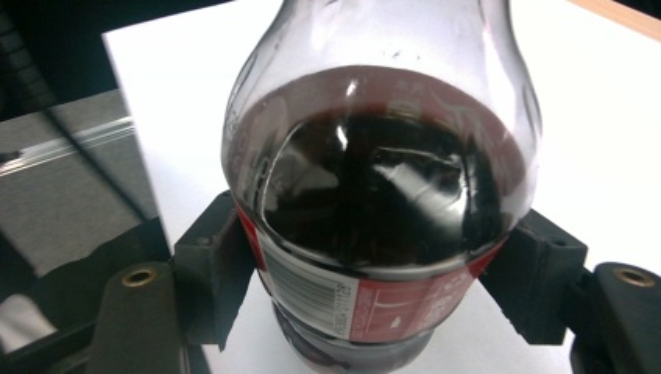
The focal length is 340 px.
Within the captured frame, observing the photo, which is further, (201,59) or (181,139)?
(201,59)

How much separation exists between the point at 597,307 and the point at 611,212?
212 mm

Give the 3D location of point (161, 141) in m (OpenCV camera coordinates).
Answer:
(-0.137, -0.037, 0.275)

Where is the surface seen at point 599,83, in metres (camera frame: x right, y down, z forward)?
(0.243, -0.093, 0.303)

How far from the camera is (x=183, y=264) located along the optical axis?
6.9cm

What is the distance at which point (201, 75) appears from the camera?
325 mm

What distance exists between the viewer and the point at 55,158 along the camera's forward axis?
3.597ft

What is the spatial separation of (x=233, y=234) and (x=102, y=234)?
1049mm

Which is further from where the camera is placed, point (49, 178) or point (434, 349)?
point (49, 178)

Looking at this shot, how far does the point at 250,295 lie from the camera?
19.6 cm

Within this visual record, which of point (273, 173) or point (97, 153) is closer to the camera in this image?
point (273, 173)

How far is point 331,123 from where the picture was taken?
0.062 meters

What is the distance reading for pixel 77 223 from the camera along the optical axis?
0.948 metres

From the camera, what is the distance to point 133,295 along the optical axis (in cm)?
6.0

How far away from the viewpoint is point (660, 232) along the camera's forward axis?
0.213 metres

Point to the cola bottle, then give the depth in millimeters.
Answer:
(382, 179), 58 millimeters

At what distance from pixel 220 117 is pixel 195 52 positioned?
111 millimetres

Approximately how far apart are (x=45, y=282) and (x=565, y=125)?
462mm
